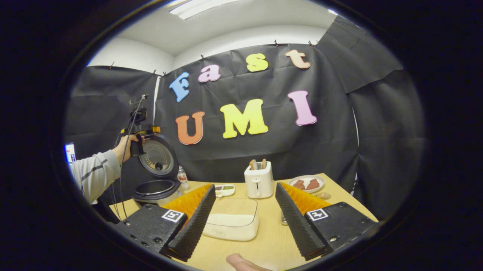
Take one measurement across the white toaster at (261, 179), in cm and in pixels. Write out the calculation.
Real size ≈ 13.0 cm
Endpoints: (245, 182), (273, 178)
Size in the image = √((273 - 245)² + (182 - 178)²) = 28 px
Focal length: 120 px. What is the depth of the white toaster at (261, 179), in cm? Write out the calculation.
Depth = focal length × real size / size in the image = 120 × 13.0 / 28 = 55.7 cm
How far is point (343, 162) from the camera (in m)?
0.70
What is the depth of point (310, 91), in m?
0.78
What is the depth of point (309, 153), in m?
0.79
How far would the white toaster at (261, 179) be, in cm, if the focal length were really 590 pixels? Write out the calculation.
Depth = focal length × real size / size in the image = 590 × 13.0 / 28 = 273.9 cm
